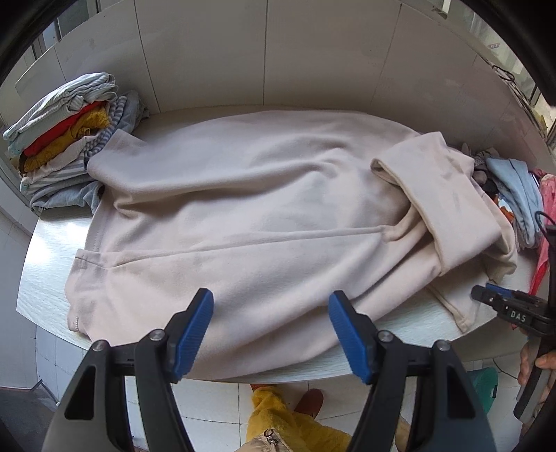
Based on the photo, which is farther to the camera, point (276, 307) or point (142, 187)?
point (142, 187)

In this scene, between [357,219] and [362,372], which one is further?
[357,219]

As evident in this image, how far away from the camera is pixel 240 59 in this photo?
0.253 metres

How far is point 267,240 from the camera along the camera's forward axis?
0.167 metres

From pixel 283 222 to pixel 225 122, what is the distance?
0.640 feet

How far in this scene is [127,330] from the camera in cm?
13.3

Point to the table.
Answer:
(48, 250)

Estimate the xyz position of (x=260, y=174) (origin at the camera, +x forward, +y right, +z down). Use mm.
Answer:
(231, -12, -68)

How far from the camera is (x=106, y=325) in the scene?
5.27 inches

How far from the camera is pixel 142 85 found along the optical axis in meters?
0.264

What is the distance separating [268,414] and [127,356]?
66.9cm

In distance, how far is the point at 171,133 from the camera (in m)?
0.287

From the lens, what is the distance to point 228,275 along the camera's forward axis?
14.8cm

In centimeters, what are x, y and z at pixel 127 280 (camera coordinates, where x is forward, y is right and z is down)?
(15.9, -13.2, 4.1)

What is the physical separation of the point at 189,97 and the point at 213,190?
0.236 m

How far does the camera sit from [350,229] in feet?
0.627

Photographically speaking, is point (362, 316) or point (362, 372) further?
point (362, 316)

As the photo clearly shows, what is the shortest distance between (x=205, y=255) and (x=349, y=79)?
35.9 cm
